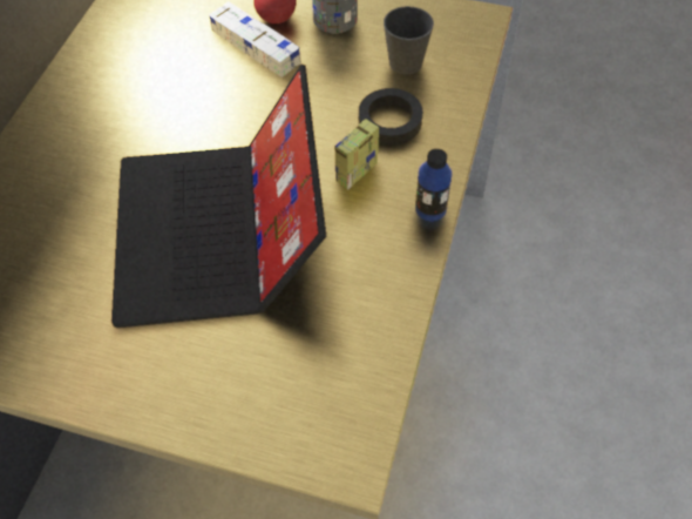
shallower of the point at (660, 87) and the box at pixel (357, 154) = box at pixel (357, 154)
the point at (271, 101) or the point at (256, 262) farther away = point at (271, 101)
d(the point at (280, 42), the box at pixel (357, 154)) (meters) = 0.32
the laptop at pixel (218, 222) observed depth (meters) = 1.33
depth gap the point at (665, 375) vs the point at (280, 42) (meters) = 0.52
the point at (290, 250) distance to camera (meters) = 1.18
